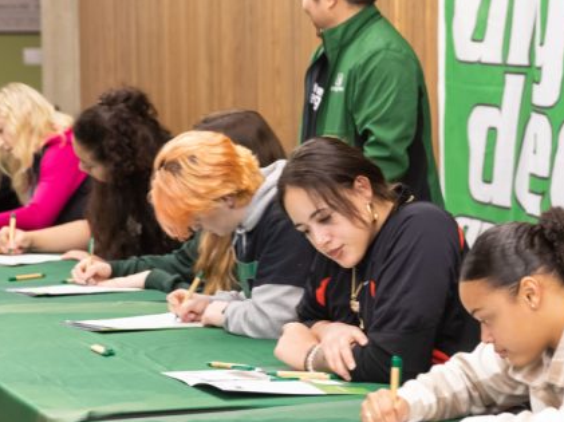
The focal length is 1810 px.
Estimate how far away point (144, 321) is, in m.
4.316
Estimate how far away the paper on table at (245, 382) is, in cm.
353.1
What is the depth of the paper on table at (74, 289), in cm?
497.7
